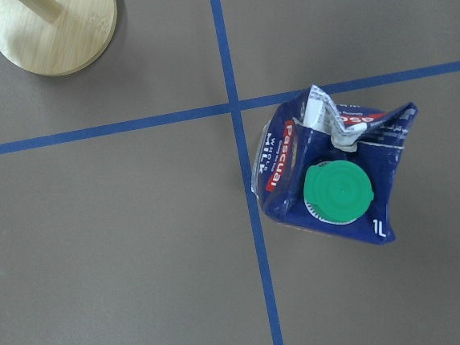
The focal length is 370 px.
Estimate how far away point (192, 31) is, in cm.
38.6
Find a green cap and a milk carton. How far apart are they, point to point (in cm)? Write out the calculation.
Green cap: at (336, 192), depth ~ 18.9 cm
Milk carton: at (335, 171), depth ~ 18.9 cm
Gap across the image ~ 1.1 cm
Depth gap = 18.9 - 18.9 = 0.0 cm
Distance = sqrt(gap across the image**2 + depth gap**2) = sqrt(1.1**2 + 0.0**2) = 1.1 cm
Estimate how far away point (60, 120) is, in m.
0.384
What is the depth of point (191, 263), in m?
0.382
